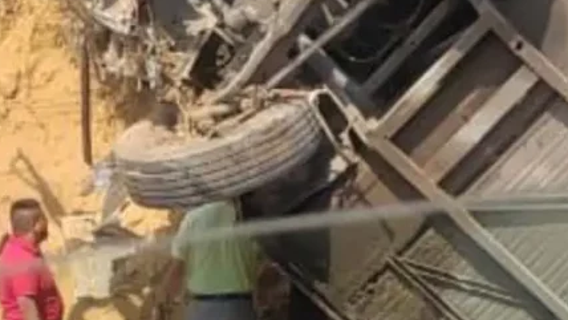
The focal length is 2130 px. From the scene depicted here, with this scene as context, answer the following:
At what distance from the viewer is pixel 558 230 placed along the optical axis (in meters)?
7.78

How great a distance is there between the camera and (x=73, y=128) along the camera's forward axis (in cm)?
1066

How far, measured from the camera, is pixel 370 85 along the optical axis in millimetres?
7957

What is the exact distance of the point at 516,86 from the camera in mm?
7824

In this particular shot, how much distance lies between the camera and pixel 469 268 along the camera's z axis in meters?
7.79

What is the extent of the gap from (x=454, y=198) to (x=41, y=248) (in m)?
2.33

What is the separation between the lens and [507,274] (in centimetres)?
775

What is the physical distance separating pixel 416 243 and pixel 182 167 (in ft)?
2.99

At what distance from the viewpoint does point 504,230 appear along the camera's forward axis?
7.61 m

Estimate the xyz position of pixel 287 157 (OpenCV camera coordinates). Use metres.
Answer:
(0.01, -0.01, 7.60)

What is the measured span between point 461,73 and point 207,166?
1.04m

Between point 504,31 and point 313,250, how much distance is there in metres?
1.08

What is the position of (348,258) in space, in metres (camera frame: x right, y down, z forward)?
(0.24, 0.36, 7.87)

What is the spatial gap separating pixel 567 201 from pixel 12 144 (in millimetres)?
4113

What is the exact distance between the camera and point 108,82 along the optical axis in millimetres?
9914

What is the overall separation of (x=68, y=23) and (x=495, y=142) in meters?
3.48

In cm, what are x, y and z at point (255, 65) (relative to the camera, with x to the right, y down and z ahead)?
(-10, -34, 773)

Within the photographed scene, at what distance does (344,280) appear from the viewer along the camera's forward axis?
26.2 ft
